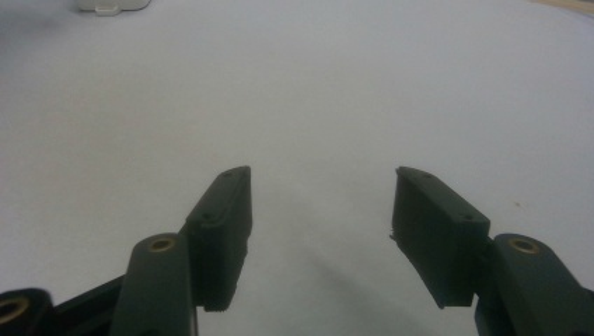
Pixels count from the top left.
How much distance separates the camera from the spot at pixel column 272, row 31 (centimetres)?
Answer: 27.7
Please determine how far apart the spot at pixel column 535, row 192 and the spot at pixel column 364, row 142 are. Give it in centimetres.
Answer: 10.0
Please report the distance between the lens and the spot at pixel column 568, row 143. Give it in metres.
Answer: 0.195
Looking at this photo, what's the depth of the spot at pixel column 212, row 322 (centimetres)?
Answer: 12.9
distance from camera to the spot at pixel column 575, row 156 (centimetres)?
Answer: 18.9
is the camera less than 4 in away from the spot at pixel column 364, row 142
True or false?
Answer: false
